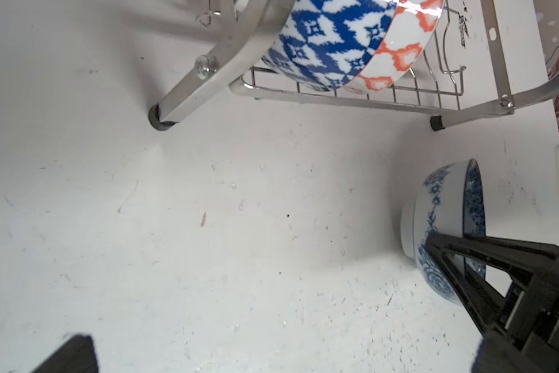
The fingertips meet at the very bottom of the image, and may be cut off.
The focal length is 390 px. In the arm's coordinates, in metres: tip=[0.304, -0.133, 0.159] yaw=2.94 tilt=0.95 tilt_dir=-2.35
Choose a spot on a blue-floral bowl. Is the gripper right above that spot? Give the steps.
Blue-floral bowl: at (340, 19)
Spot straight below the gripper: (110, 300)
Error right in the image: about 0.047 m
Error up in the image: about 0.112 m
Image right, in the arm's axes = (cos(yaw), sin(yaw)) = (cos(2.94), sin(2.94)) = (-0.980, 0.200)
Image up, in the arm's axes = (-sin(yaw), cos(yaw)) = (-0.200, -0.980)
Move = error right * image right + error up * image up = 0.047 * (-0.980, 0.200) + 0.112 * (-0.200, -0.980) = (-0.068, -0.100) m
Goal = tip + move = (0.304, -0.133) + (-0.068, -0.100) = (0.236, -0.233) m
Distance to move = sqrt((-0.068)^2 + (-0.100)^2) = 0.121 m
Lined up (within 0.02 m)? 0.121 >= 0.02, so no
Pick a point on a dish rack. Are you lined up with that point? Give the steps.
Dish rack: at (428, 91)
Spot straight below the gripper: (110, 300)
Error right in the image: about 0.311 m
Error up in the image: about 0.182 m
Image right, in the arm's axes = (cos(yaw), sin(yaw)) = (cos(2.94), sin(2.94)) = (-0.980, 0.200)
Image up, in the arm's axes = (-sin(yaw), cos(yaw)) = (-0.200, -0.980)
Move = error right * image right + error up * image up = 0.311 * (-0.980, 0.200) + 0.182 * (-0.200, -0.980) = (-0.341, -0.116) m
Goal = tip + move = (0.304, -0.133) + (-0.341, -0.116) = (-0.037, -0.249) m
Distance to move = sqrt((-0.341)^2 + (-0.116)^2) = 0.360 m
Lined up (within 0.02 m)? 0.360 >= 0.02, so no
